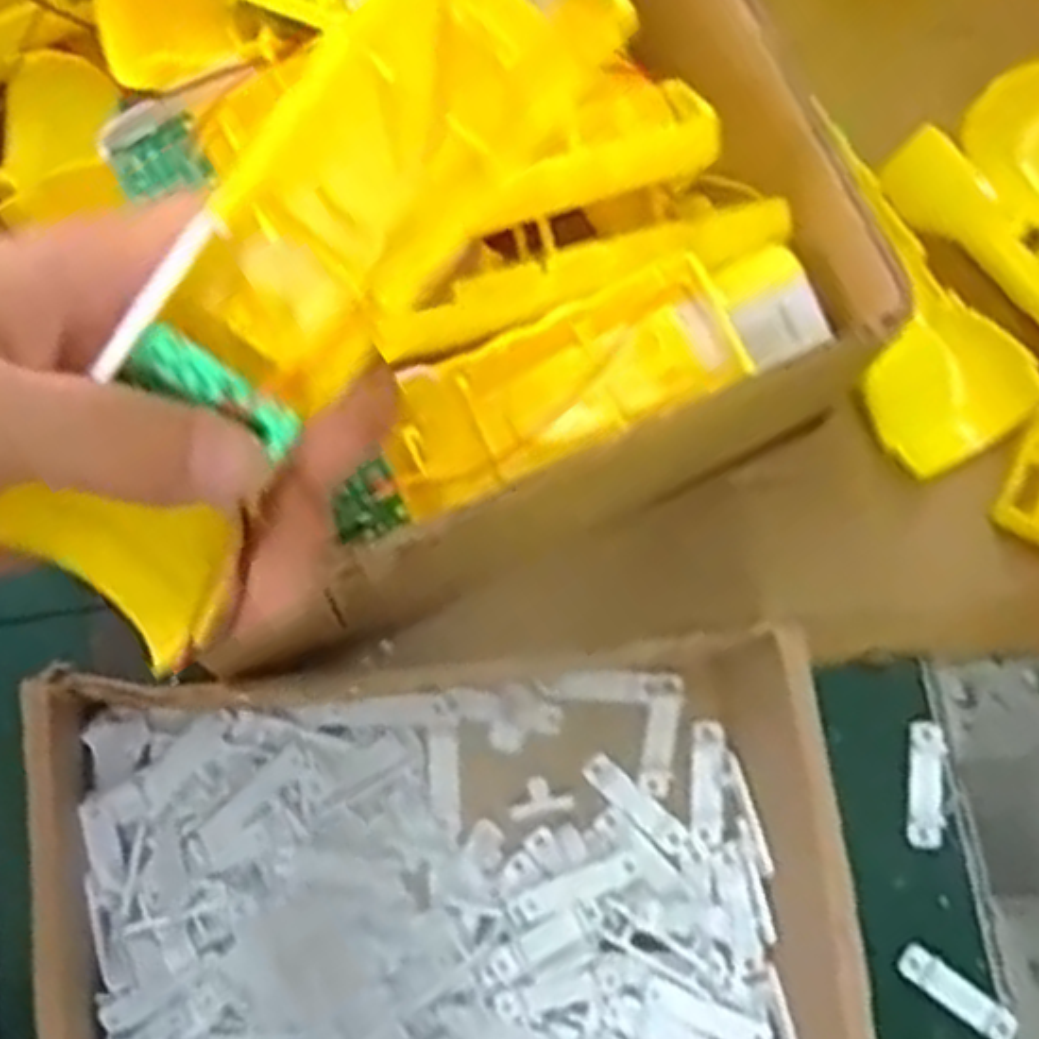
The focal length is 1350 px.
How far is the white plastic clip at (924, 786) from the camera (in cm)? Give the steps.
Edges: (927, 721), (927, 852)
Real size: about 4.1 cm
Size in the image = 852 - 721 = 131 px
Distance = focal length * real size / size in the image = 1350 * 4.1 / 131 = 42.3 cm
